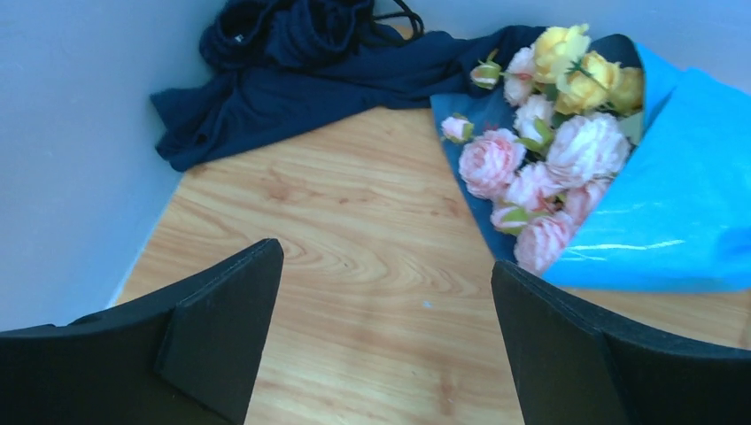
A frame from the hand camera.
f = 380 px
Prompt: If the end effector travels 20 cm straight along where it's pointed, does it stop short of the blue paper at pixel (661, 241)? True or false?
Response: False

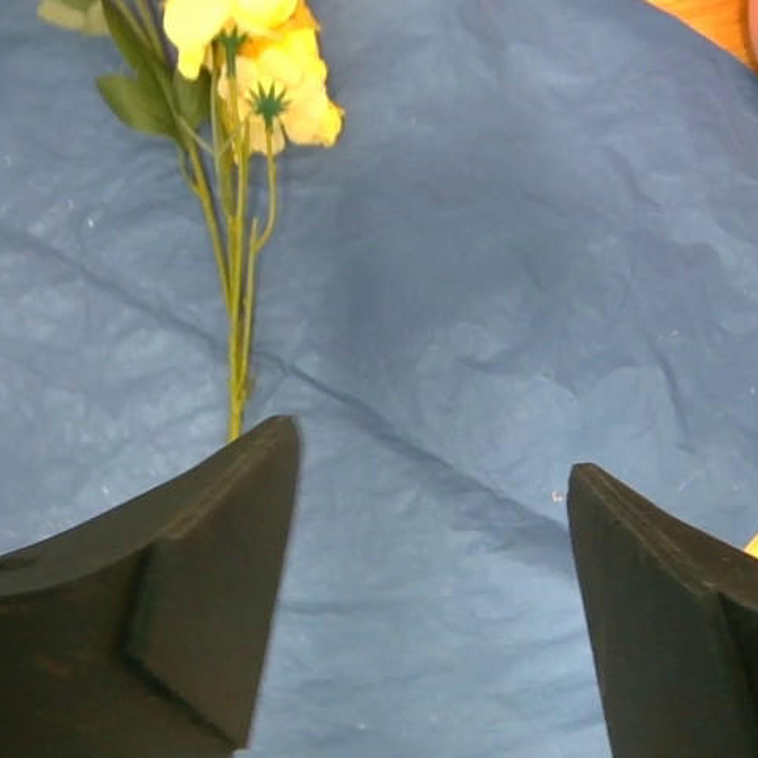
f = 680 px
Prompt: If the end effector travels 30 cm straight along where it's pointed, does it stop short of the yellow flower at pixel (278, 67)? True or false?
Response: False

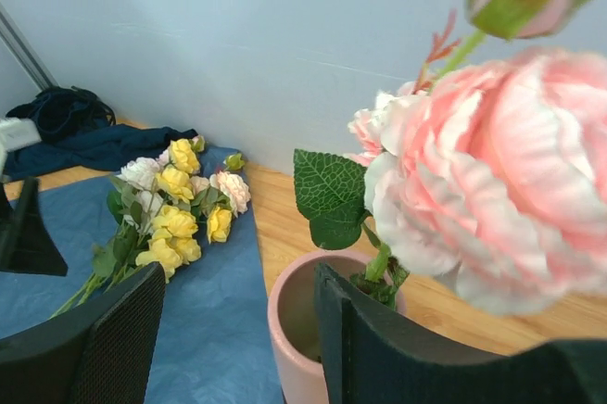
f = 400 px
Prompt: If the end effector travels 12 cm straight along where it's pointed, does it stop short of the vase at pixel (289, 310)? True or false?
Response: False

